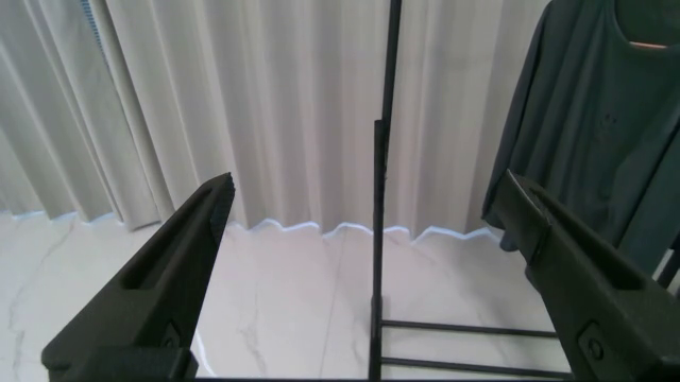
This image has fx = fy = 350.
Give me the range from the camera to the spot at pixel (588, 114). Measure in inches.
Approximately 27.5 in.

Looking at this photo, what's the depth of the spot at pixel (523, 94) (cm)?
Approximately 81.3 cm.

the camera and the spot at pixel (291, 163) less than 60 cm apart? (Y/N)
N.

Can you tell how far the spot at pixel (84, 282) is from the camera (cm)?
Approximately 136.0 cm.

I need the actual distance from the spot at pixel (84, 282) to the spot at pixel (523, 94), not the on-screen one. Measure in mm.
Approximately 1666 mm.

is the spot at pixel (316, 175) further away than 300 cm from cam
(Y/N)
N.

